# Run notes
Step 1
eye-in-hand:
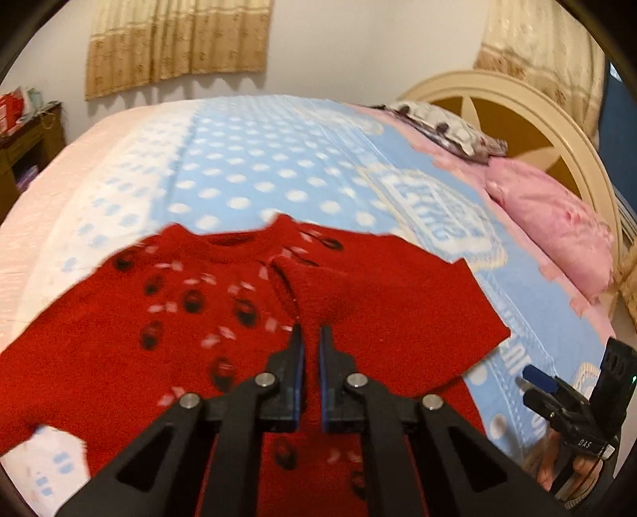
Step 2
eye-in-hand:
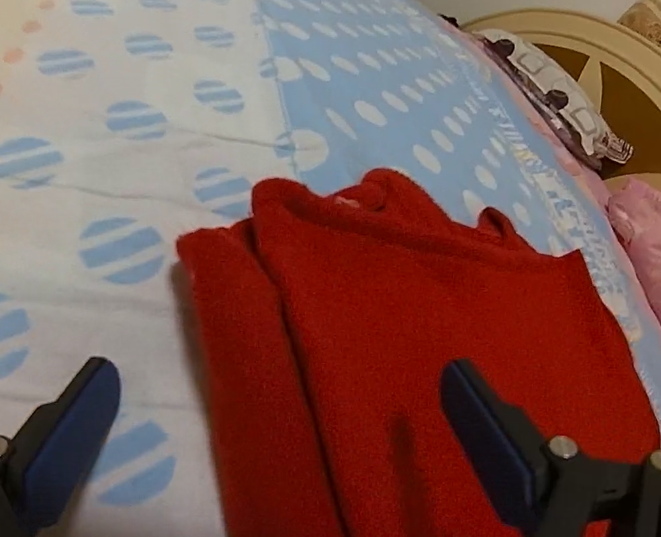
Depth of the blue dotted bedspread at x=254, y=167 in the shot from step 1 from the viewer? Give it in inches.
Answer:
The blue dotted bedspread at x=254, y=167 in the shot from step 1 is at a depth of 16.4 in.
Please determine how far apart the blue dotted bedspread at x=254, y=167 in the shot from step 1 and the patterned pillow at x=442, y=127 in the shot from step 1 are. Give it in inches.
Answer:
Straight-line distance, the blue dotted bedspread at x=254, y=167 in the shot from step 1 to the patterned pillow at x=442, y=127 in the shot from step 1: 36.8 in.
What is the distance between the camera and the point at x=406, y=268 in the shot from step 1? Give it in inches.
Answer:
The depth of the point at x=406, y=268 in the shot from step 1 is 11.5 in.
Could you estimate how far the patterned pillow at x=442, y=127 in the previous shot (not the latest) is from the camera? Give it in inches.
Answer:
From the lens, the patterned pillow at x=442, y=127 in the previous shot (not the latest) is about 33.1 in away.
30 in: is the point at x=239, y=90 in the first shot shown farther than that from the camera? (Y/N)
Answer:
Y.
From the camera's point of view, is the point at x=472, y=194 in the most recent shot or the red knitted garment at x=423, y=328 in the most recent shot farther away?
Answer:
Of the red knitted garment at x=423, y=328 in the most recent shot and the point at x=472, y=194 in the most recent shot, the one farther from the camera is the point at x=472, y=194 in the most recent shot.
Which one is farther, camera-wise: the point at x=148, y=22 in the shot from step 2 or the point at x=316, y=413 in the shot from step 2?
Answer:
Between the point at x=148, y=22 in the shot from step 2 and the point at x=316, y=413 in the shot from step 2, the one lying at greater depth is the point at x=148, y=22 in the shot from step 2.
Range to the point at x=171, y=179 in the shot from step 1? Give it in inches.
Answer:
The point at x=171, y=179 in the shot from step 1 has a depth from the camera of 14.1 in.
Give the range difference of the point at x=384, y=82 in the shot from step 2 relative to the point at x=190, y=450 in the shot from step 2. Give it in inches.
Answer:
The depth of the point at x=384, y=82 in the shot from step 2 exceeds that of the point at x=190, y=450 in the shot from step 2 by 10.2 in.
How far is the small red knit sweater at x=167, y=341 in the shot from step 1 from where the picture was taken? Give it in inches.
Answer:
Seen from the camera, the small red knit sweater at x=167, y=341 in the shot from step 1 lies at a depth of 7.2 in.
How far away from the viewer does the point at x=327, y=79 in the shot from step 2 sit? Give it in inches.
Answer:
The point at x=327, y=79 in the shot from step 2 is at a depth of 11.7 in.
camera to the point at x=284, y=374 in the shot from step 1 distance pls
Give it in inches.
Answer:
Along the camera's viewing axis, the point at x=284, y=374 in the shot from step 1 is 3.2 in out.
